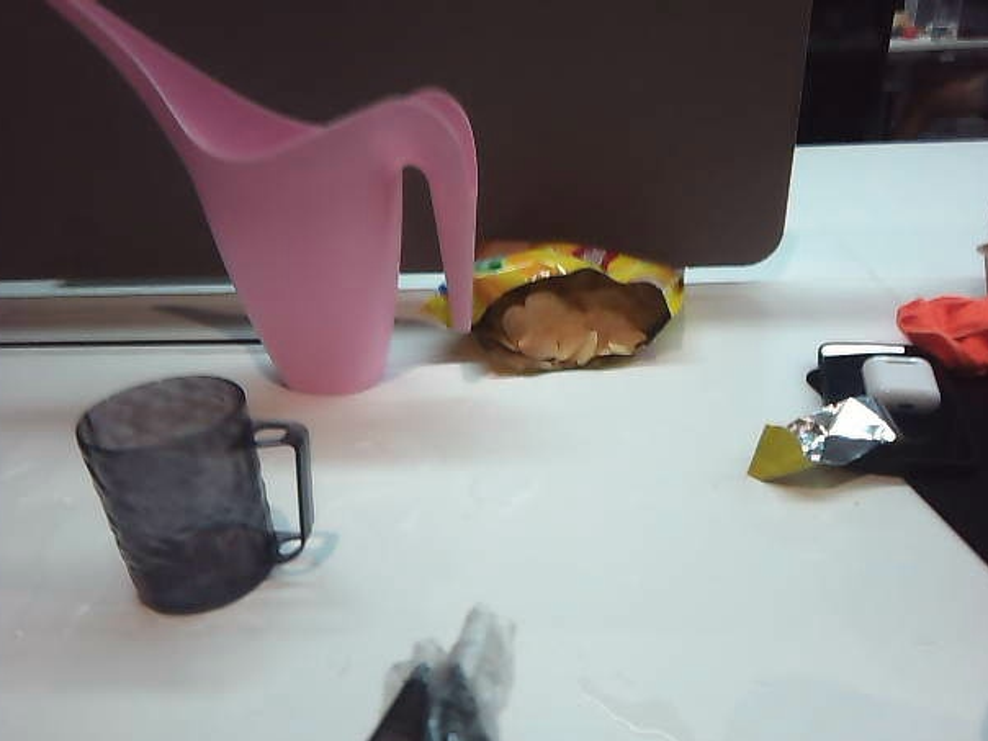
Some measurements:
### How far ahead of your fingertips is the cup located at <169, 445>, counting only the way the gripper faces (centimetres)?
~20.7 centimetres.

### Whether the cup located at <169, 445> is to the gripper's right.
Nope.

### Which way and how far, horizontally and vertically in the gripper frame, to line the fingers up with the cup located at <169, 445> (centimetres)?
Left: 14.7 centimetres, then down: 11.5 centimetres.

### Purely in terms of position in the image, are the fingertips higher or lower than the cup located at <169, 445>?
Lower.

